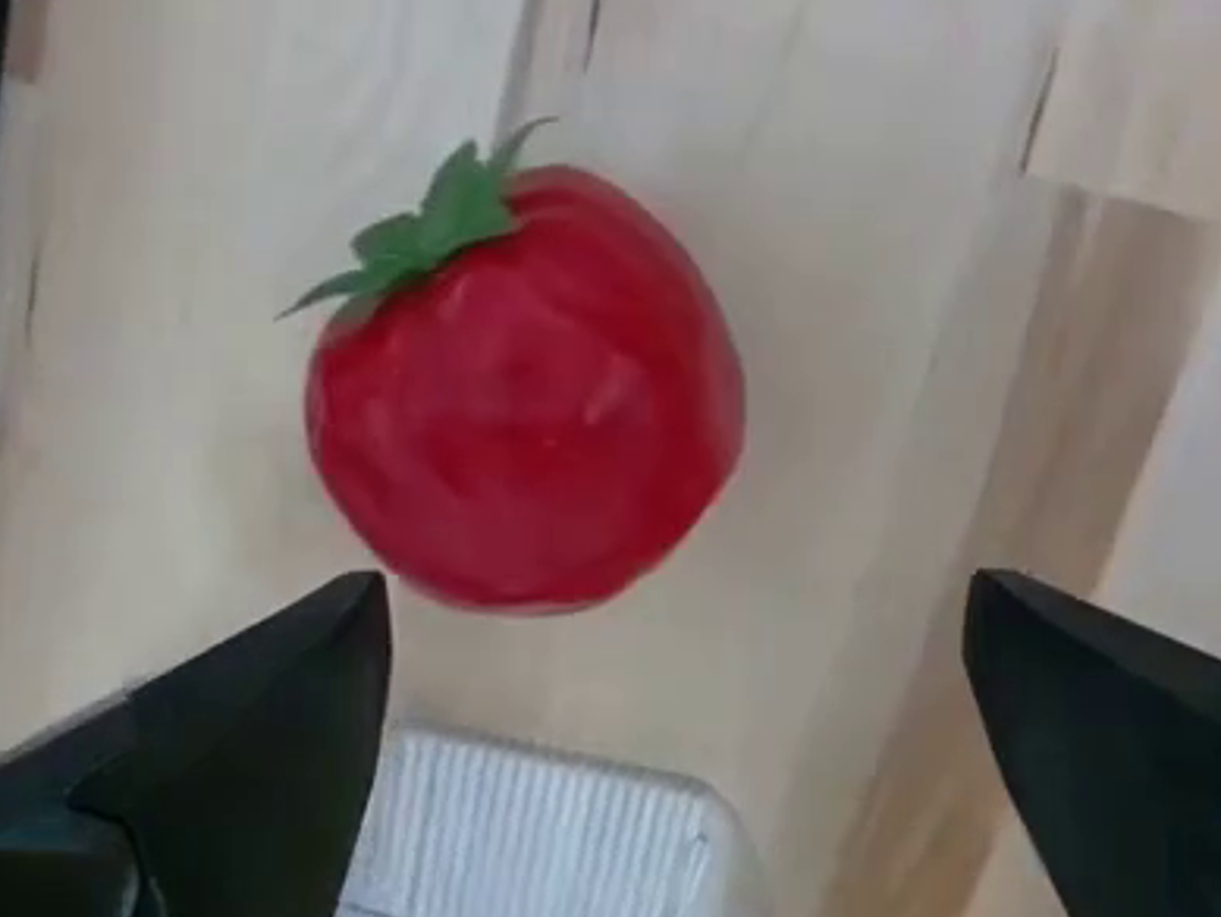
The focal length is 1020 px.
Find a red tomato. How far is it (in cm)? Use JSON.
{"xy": [519, 390], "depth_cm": 13.2}
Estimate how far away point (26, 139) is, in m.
0.196
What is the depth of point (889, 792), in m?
0.206
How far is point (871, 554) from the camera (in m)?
0.196
